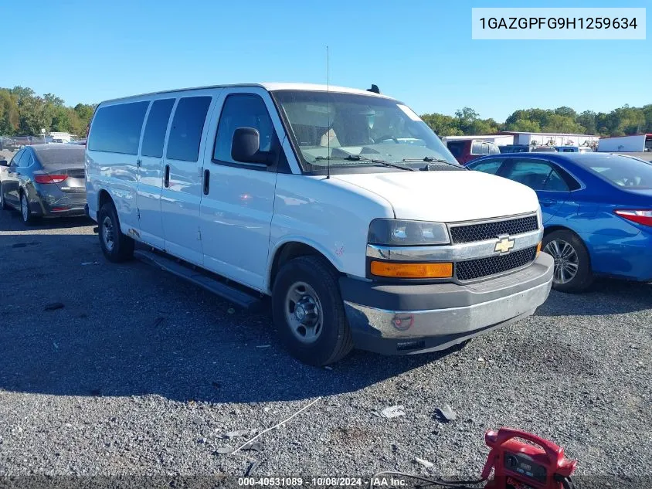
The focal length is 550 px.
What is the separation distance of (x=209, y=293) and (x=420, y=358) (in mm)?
2711

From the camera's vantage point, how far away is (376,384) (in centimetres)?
409

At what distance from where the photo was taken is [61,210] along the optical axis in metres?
10.5

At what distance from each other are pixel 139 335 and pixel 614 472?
3809mm

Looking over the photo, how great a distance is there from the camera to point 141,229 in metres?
6.63

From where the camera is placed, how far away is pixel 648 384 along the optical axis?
13.5ft

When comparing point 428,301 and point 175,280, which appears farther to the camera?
point 175,280

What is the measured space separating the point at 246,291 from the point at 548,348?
110 inches

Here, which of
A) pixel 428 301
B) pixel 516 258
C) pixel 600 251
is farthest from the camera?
pixel 600 251

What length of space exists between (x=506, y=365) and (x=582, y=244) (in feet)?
8.01

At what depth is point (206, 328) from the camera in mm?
5134

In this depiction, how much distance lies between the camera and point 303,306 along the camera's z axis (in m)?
4.21

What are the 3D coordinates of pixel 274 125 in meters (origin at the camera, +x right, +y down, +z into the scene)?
(-0.42, -0.97, 4.50)

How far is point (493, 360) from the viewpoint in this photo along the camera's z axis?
177 inches

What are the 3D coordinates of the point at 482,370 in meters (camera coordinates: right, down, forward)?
(1.23, 0.99, 4.33)

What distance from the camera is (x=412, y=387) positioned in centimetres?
404

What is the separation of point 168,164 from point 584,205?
15.0ft

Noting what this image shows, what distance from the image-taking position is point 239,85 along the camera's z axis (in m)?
5.04

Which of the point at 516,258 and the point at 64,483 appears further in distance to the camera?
the point at 516,258

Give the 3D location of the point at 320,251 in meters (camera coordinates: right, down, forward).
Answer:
(-0.04, 0.05, 3.99)

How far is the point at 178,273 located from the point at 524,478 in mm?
3961

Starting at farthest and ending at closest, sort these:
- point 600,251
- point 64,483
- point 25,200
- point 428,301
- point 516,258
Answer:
point 25,200 → point 600,251 → point 516,258 → point 428,301 → point 64,483

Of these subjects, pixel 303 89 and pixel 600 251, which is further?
pixel 600 251
